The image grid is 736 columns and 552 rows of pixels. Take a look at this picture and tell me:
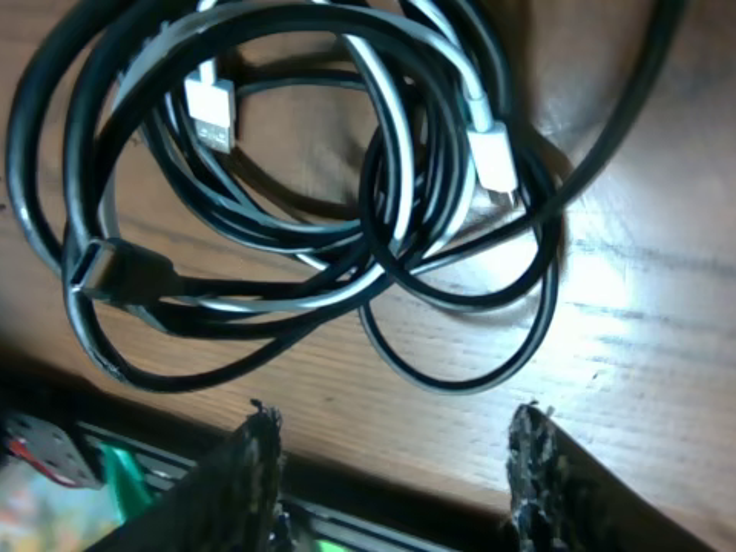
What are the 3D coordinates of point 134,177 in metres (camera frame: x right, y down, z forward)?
(-0.093, -0.039, 0.201)

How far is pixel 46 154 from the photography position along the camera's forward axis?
0.712ft

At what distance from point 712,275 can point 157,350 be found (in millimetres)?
245

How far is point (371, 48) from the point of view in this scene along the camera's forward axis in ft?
0.359

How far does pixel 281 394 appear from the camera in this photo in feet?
0.777

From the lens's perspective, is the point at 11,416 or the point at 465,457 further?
the point at 11,416

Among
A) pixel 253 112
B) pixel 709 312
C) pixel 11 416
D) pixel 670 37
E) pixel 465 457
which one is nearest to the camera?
pixel 670 37

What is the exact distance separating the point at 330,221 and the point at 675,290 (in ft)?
0.349

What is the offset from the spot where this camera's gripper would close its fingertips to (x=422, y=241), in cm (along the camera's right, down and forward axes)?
(1.1, -4.4, 3.7)

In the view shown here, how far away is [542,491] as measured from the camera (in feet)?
0.270

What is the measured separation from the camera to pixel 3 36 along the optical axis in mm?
191

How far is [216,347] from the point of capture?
0.786ft

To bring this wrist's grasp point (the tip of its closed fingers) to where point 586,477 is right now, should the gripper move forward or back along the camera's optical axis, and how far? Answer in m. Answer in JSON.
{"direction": "back", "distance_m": 0.027}

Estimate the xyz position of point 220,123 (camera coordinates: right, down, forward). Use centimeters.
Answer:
(-4.6, -4.7, 15.6)

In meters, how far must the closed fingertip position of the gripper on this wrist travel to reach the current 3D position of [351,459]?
0.155

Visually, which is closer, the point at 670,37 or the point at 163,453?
the point at 670,37

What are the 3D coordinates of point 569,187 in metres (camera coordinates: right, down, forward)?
(0.051, -0.022, 0.124)

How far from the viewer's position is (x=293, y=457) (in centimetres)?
26.2

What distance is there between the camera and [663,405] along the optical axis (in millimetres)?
152

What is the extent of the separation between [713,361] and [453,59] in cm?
11.2

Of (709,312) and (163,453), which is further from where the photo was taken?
(163,453)

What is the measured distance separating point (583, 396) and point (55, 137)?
8.98 inches

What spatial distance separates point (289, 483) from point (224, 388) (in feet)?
0.193

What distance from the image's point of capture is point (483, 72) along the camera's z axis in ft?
0.365

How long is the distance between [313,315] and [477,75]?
0.076 metres

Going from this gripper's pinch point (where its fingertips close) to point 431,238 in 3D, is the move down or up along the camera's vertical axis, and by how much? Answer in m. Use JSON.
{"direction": "up", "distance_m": 0.044}

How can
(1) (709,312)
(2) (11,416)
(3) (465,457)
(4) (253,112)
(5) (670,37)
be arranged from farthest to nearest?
(2) (11,416)
(3) (465,457)
(4) (253,112)
(1) (709,312)
(5) (670,37)
